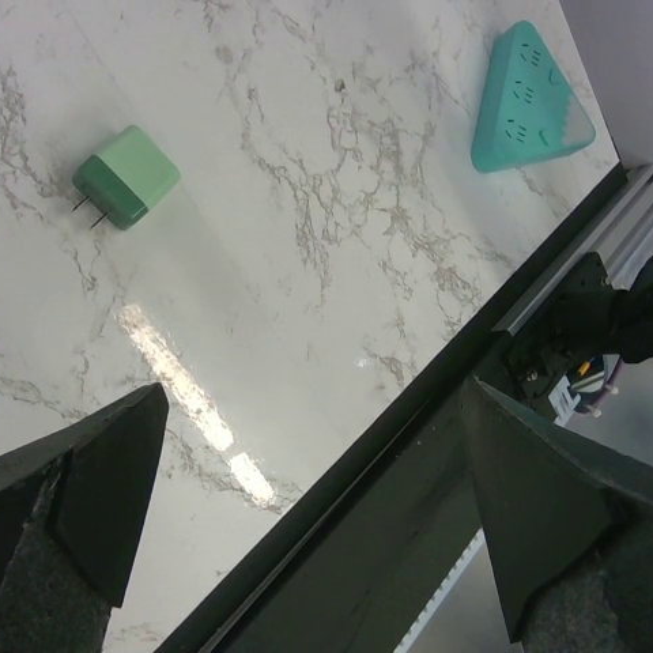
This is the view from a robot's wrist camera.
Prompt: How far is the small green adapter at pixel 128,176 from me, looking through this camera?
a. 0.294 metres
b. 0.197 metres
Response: a

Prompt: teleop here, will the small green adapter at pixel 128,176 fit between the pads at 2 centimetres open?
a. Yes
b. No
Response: b

